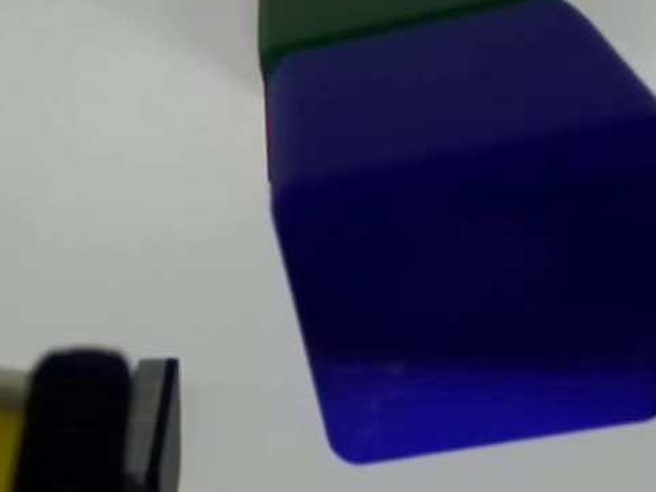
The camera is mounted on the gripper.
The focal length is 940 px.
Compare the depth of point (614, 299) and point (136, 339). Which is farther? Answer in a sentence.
It would be point (136, 339).
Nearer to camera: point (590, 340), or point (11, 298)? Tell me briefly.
Should be point (590, 340).
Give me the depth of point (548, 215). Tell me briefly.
Depth: 122 millimeters.
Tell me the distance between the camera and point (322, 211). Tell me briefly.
Approximately 120 millimeters.
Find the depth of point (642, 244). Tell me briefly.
Close to 125 millimeters.
